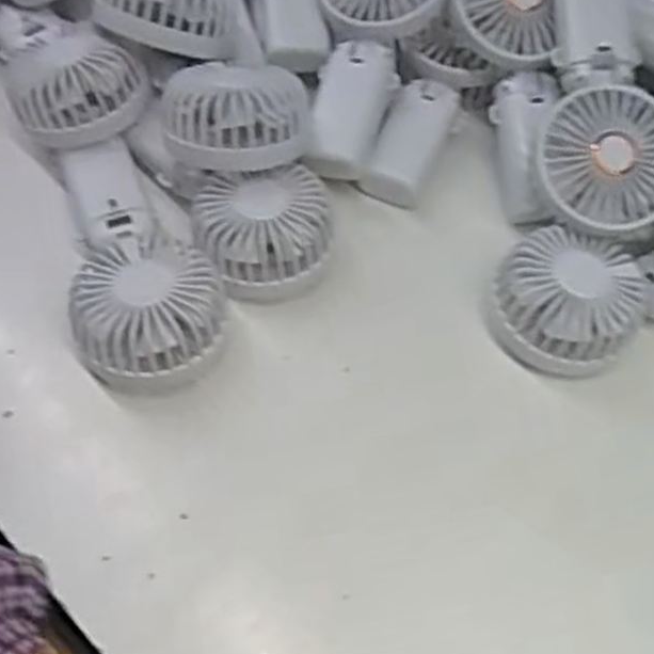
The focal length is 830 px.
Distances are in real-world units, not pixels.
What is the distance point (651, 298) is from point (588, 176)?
0.082m

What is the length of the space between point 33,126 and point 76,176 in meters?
0.040

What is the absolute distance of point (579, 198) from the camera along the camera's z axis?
49.6 cm

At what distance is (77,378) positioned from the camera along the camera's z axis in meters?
0.473

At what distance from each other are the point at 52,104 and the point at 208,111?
0.104 meters

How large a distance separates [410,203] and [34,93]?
25.1cm

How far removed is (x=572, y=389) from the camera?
1.580 feet

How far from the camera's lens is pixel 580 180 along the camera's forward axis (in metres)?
0.495

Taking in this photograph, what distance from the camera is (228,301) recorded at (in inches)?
19.23

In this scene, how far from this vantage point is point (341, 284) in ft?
1.659

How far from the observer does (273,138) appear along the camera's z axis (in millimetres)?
495

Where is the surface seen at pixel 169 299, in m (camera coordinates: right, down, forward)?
(-0.087, -0.015, 0.458)

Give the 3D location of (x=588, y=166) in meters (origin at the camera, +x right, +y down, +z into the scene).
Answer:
(0.155, -0.094, 0.494)

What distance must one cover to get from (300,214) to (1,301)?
188 mm

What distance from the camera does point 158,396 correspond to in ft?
1.550

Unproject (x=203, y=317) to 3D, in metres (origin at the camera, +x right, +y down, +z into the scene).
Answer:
(-0.070, -0.005, 0.473)

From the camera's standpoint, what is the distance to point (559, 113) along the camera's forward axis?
0.500 m
